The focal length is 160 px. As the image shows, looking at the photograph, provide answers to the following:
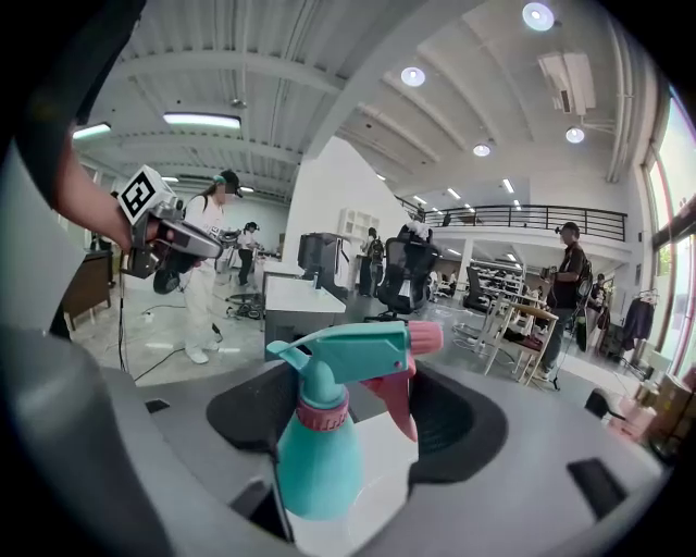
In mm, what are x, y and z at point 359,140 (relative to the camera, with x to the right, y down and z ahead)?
(361, -6044, 5874)

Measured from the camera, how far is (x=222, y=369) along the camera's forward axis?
110.4 centimetres

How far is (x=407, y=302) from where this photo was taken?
1577mm

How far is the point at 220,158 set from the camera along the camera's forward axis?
2841mm

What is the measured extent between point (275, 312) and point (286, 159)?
3.320 meters

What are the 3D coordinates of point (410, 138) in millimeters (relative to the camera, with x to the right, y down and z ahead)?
(2388, -5708, 5209)

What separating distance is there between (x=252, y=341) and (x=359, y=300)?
205.2 cm

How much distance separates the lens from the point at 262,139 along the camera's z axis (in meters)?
2.291

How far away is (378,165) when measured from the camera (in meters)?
6.828

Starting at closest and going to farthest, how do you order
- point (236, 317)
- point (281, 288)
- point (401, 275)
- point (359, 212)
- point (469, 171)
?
point (281, 288) < point (401, 275) < point (236, 317) < point (359, 212) < point (469, 171)

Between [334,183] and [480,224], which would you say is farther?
[480,224]

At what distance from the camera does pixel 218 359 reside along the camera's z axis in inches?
47.06

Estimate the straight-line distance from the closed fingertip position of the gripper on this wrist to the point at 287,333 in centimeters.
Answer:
114.6

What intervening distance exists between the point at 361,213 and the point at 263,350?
140.73 inches

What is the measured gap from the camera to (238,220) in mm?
4545

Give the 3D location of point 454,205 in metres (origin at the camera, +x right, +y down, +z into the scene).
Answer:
(5.747, -4.228, 7.878)

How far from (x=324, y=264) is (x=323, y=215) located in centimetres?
146.7

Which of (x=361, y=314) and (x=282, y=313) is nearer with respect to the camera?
(x=282, y=313)

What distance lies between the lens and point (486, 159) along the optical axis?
4.495 m

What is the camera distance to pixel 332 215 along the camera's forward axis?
141.14 inches

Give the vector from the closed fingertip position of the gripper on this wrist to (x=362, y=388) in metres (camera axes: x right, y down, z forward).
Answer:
(0.080, 0.628, 0.823)

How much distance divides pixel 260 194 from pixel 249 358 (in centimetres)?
527.9

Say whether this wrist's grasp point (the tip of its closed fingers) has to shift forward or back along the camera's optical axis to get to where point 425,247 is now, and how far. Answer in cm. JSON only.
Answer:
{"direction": "forward", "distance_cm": 132.3}

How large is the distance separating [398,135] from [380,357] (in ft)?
26.527

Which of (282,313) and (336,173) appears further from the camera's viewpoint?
(336,173)

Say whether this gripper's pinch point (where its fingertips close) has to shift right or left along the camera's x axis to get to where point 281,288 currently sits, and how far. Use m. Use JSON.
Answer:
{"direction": "left", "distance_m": 0.479}

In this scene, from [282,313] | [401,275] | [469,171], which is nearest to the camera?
[282,313]
